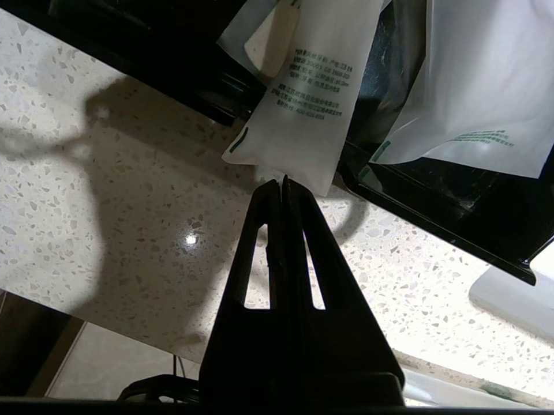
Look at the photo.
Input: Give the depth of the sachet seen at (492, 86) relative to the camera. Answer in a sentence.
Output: The sachet seen at (492, 86) is at a depth of 0.121 meters.
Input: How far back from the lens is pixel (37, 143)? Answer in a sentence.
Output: In this image, the depth of pixel (37, 143) is roughly 0.170 meters.
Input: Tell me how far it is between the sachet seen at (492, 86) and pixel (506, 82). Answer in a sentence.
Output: The distance separating the sachet seen at (492, 86) and pixel (506, 82) is roughly 0.004 meters.
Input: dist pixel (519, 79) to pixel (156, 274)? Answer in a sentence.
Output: A string stretched from pixel (519, 79) to pixel (156, 274) would measure 0.185 meters.
